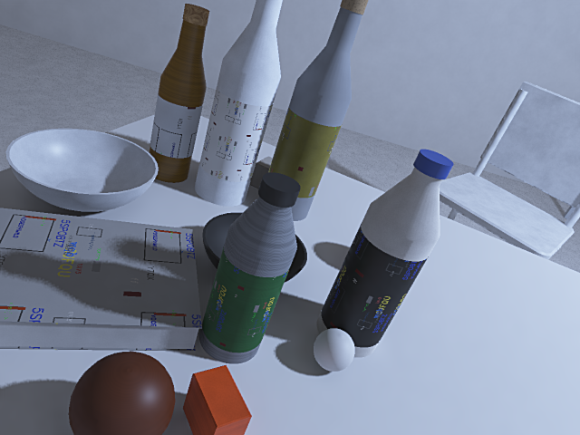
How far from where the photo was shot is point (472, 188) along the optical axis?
1638 mm

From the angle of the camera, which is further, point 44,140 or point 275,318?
point 44,140

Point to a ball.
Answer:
(122, 397)

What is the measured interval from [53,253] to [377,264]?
29.3 centimetres

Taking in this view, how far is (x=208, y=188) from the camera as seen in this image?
23.72 inches

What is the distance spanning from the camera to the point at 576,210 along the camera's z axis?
156.6 cm

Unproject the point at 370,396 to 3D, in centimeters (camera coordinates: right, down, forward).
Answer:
(7.5, 16.7, 40.6)

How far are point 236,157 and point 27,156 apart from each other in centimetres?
24.7

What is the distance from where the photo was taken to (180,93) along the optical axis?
0.56m

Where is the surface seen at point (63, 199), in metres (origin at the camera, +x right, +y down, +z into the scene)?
(-0.236, -0.018, 0.456)

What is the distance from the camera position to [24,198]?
0.50 metres

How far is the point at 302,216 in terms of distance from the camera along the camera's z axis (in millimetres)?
641

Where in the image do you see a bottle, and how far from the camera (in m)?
(387, 255), 0.381 m

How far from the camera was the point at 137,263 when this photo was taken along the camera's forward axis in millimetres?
417

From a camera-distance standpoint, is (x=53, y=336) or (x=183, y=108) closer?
(x=53, y=336)

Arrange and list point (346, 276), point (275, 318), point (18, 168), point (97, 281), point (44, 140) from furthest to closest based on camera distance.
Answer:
1. point (44, 140)
2. point (18, 168)
3. point (275, 318)
4. point (346, 276)
5. point (97, 281)

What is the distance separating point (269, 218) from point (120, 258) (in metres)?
0.17

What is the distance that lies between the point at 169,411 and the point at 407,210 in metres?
0.24

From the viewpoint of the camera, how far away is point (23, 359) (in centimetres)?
33.4
